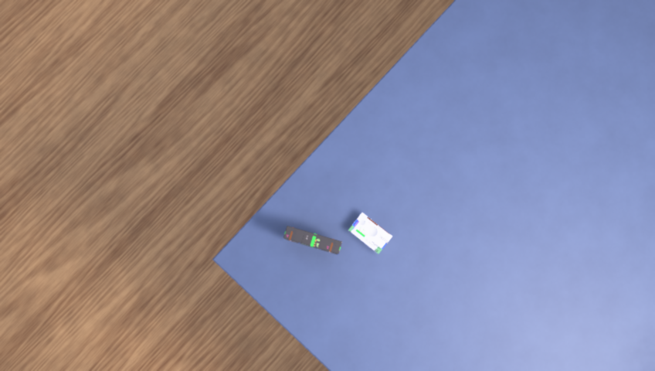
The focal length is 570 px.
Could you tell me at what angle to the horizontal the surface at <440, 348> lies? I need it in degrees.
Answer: around 0°
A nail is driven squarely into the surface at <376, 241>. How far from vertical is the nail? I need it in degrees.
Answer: around 0°
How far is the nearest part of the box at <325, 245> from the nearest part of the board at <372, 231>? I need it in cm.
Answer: around 2.3cm
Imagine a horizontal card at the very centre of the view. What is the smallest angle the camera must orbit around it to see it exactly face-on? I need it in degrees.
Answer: around 8°
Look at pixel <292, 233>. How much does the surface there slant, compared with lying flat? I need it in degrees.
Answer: around 0°
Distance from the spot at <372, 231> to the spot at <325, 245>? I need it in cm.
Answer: around 9.4cm
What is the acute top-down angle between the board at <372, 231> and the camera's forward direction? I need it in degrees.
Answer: around 51°
